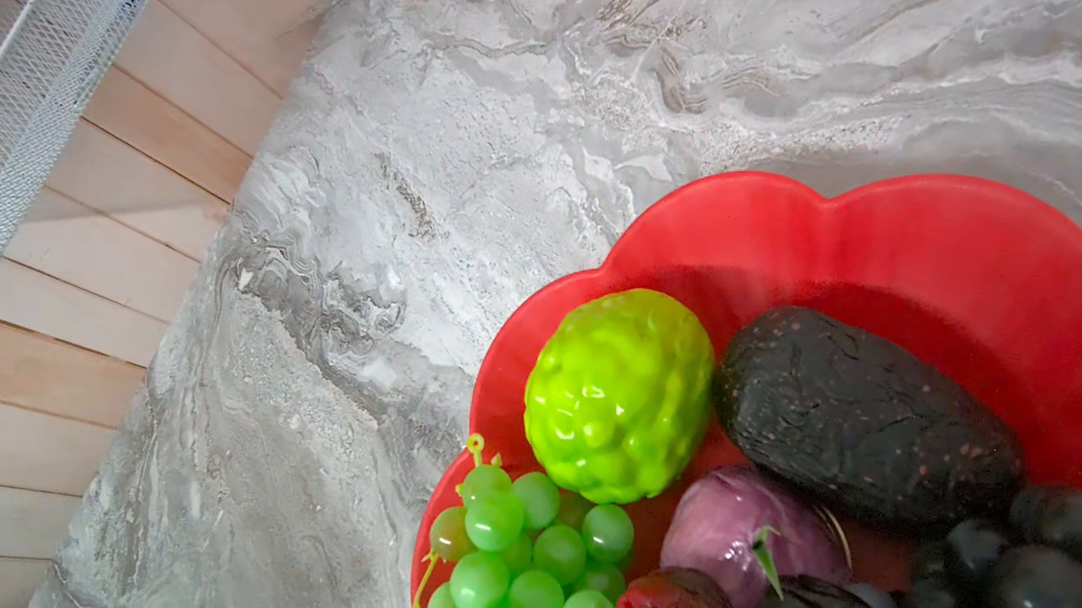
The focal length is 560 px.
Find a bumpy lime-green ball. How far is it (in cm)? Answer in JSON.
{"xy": [618, 387], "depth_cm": 17.3}
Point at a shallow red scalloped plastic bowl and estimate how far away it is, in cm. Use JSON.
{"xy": [943, 262], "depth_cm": 17.6}
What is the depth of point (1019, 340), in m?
0.164
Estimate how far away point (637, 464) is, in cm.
18.0
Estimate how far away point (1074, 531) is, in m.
0.120
